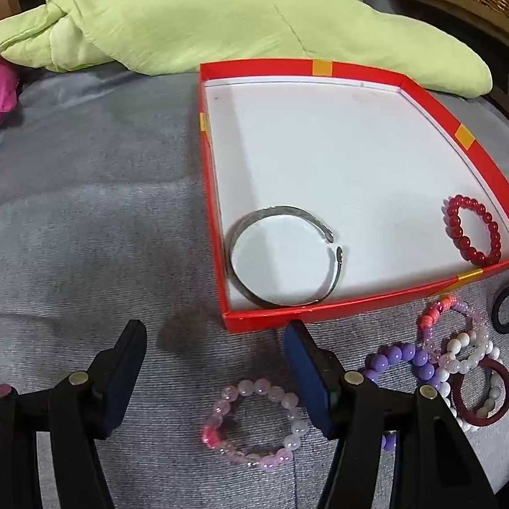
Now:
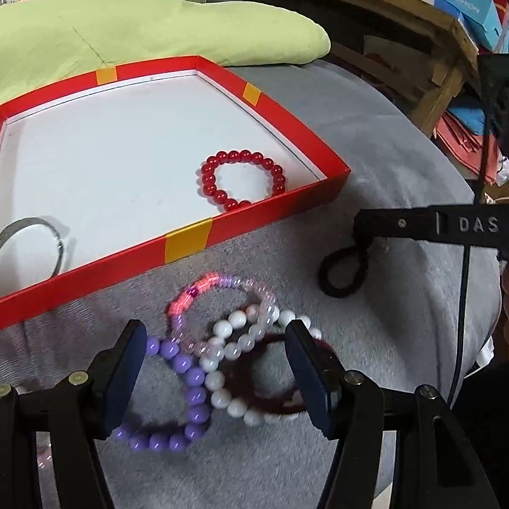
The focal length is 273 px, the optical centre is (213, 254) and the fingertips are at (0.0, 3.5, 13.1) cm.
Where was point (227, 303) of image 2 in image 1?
[454, 324]
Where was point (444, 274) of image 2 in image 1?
out of view
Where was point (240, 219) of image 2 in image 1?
[490, 272]
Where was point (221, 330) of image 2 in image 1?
[455, 348]
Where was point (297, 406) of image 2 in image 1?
[481, 417]
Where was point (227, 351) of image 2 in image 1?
[463, 367]
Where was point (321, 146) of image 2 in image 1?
out of view
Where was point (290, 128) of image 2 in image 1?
[498, 187]
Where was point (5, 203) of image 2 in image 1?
[238, 173]
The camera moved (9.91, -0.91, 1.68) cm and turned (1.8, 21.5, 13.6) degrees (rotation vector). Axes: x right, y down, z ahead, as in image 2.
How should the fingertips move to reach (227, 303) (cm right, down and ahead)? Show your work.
Match in image 1: (454, 324)
Lens distortion: too large to triangulate
Estimated depth ≈ 14.7 cm
Right of the camera = (x - centre x) × depth / focal length = (227 - 213) × 14.7 / 273 = 0.8 cm
Down from the camera = (y - centre y) × depth / focal length = (303 - 254) × 14.7 / 273 = 2.6 cm
Offset = (right, down, depth) - fingertips = (0.8, 2.6, 14.7) - (0.0, 3.5, 13.1) = (0.8, -0.9, 1.6) cm
Between the fingers? no
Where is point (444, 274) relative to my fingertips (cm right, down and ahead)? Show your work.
Match in image 1: out of view, so can't triangulate
Estimated depth ≈ 17.9 cm
Right of the camera ≈ 20.8 cm
Down from the camera ≈ 1.8 cm
Offset = (right, down, depth) - fingertips = (20.8, 1.8, 17.9) - (0.0, 3.5, 13.1) = (20.8, -1.7, 4.8) cm
Between the fingers? no
